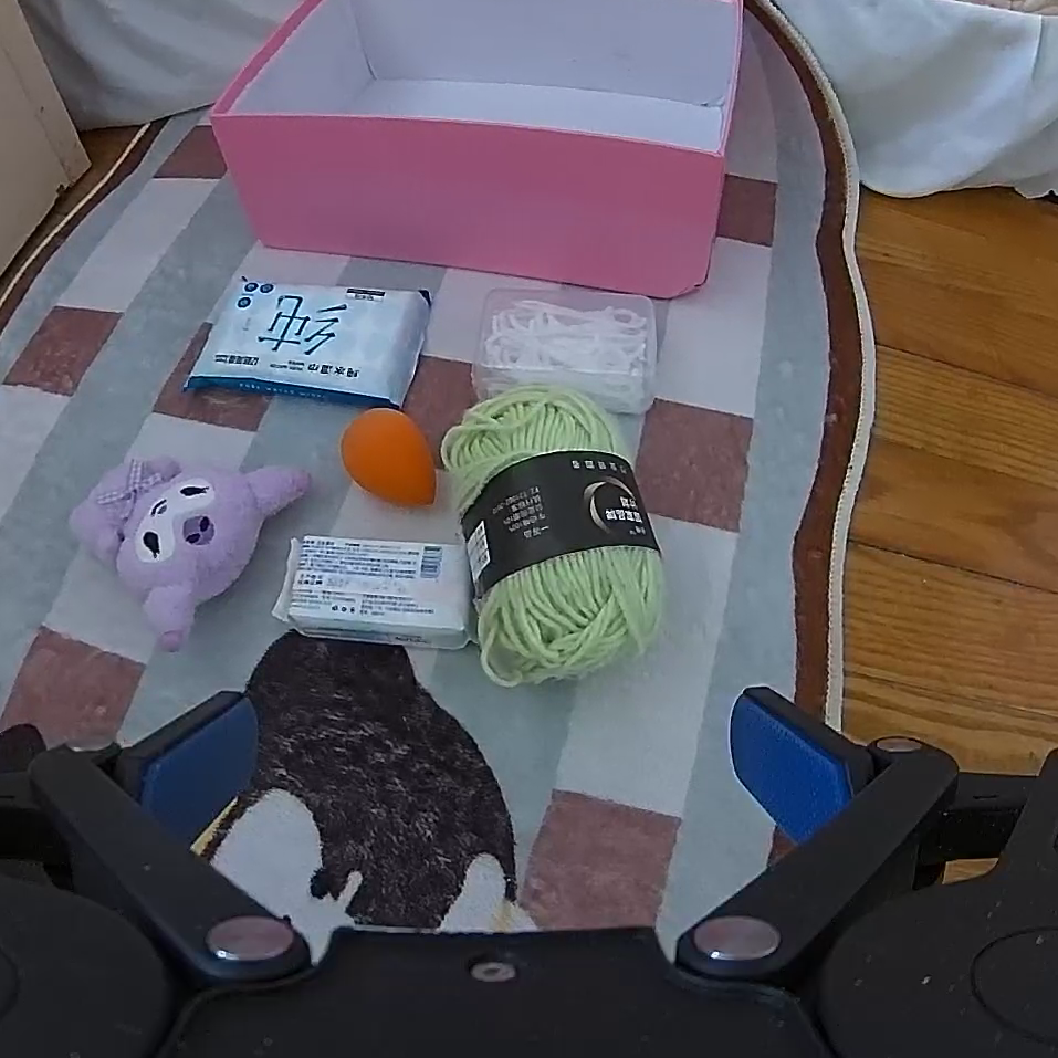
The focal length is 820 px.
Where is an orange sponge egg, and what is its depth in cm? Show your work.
Position in the image: (387, 456)
Edge pixels: (382, 406), (394, 504)
Apparent size = sqrt((394 - 382)**2 + (504 - 406)**2) = 99 px
Physical size ~ 4.6 cm
Depth = focal length * physical size / apparent size = 820 * 4.6 / 99 = 38.1 cm
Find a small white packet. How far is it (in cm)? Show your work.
Position in the image: (378, 594)
Edge pixels: (372, 641), (378, 540)
Apparent size = sqrt((378 - 372)**2 + (641 - 540)**2) = 101 px
Physical size ~ 4.5 cm
Depth = focal length * physical size / apparent size = 820 * 4.5 / 101 = 36.5 cm
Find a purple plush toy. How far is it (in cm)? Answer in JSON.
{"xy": [192, 527], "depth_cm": 35.5}
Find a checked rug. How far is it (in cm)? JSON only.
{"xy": [75, 410], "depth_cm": 43.9}
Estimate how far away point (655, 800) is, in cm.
31.7
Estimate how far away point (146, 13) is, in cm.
51.9
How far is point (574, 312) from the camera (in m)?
0.414
